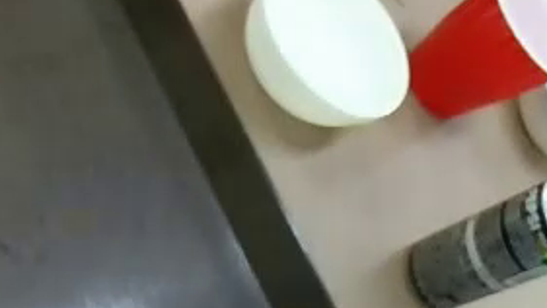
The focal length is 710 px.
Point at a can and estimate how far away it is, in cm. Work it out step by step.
Location: (530, 238)
Edges: (483, 210), (517, 283)
Apparent size = √((517 − 483)² + (283 − 210)²) = 81 px
Physical size ≈ 4.7 cm
Depth = focal length × physical size / apparent size = 710 × 4.7 / 81 = 41.2 cm
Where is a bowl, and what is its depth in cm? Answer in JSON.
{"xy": [326, 49], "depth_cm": 39.9}
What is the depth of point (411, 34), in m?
0.554
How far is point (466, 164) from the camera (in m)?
0.543
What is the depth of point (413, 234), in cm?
47.5
